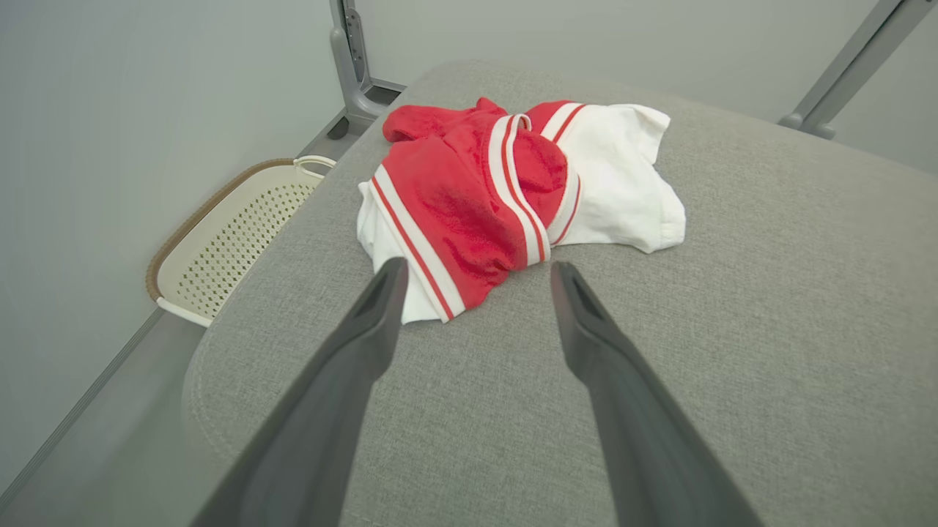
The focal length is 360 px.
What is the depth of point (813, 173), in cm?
33.6
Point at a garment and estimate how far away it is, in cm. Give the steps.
Position in the image: (500, 185)
Edge pixels: (357, 225), (659, 175)
Size in pixels = √((659 − 357)² + (225 − 175)²) = 306 px
Real size ≈ 21.9 cm
Distance = focal length × real size / size in pixels = 360 × 21.9 / 306 = 25.8 cm
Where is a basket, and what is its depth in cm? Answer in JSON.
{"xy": [203, 260], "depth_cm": 55.1}
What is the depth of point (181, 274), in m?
0.518
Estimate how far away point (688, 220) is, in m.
0.283
